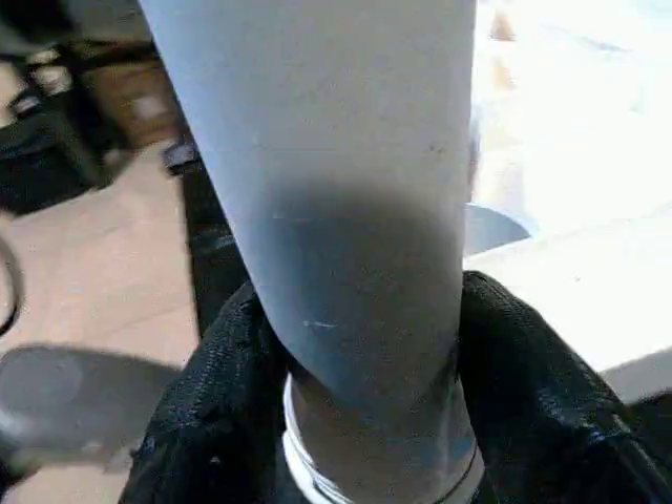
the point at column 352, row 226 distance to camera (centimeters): 6.0
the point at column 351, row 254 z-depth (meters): 0.062
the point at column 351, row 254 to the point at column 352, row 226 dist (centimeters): 0.5
